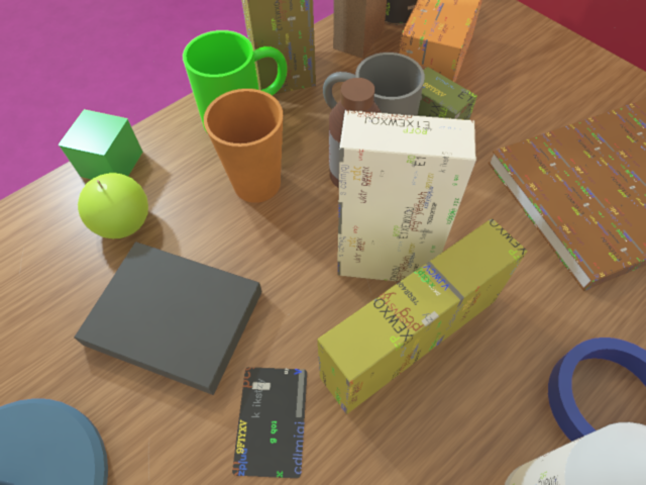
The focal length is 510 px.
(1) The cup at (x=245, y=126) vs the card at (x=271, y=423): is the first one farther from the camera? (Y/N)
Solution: Y
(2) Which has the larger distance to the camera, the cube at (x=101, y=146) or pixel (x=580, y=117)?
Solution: pixel (x=580, y=117)
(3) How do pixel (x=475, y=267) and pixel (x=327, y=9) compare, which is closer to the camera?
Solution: pixel (x=475, y=267)
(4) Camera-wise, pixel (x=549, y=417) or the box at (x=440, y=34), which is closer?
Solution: pixel (x=549, y=417)
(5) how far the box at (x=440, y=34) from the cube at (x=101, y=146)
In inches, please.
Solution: 14.8
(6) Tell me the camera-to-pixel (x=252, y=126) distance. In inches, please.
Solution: 20.2
